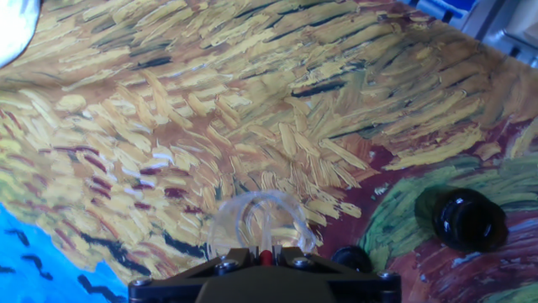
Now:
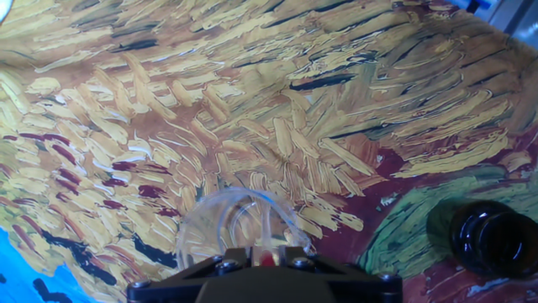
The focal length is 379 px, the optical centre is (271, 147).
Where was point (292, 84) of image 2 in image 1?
[293, 92]
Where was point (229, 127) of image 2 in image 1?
[240, 132]
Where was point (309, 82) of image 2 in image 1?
[308, 89]
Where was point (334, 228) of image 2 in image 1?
[337, 216]
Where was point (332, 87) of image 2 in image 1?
[328, 93]
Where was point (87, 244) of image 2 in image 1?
[122, 242]
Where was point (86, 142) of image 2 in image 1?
[114, 152]
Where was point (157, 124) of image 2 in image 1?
[177, 132]
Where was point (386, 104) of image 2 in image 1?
[375, 107]
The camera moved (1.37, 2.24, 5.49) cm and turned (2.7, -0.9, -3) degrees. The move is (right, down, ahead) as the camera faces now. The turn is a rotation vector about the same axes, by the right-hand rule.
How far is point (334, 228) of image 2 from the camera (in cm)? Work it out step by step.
Same point in image 1: (337, 216)
Lens distortion: small
Corrected for the turn = (337, 216) rotated by (-2.7, 0.9, 3) degrees = (340, 238)
Shift in y = 238 - 228 = 10 px
Pixels from centre = 238 - 147 = 91 px
Depth = (focal length × move down - pixels from centre × move ahead) / shift = (379 × 2.24 - 91 × 5.49) / 10 = (848.96 - 499.59) / 10 = 349.37 / 10 = 34.9 cm
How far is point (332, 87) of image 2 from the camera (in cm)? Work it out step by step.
Same point in image 1: (328, 93)
Lens distortion: small
Corrected for the turn = (328, 93) rotated by (-2.7, 0.9, 3) degrees = (336, 114)
Shift in y = 114 - 87 = 27 px
Pixels from centre = 114 - 147 = -33 px
Depth = (focal length × move down - pixels from centre × move ahead) / shift = (379 × 2.24 - (-33) × 5.49) / 27 = (848.96 - (-181.17)) / 27 = 1030.13 / 27 = 38.2 cm
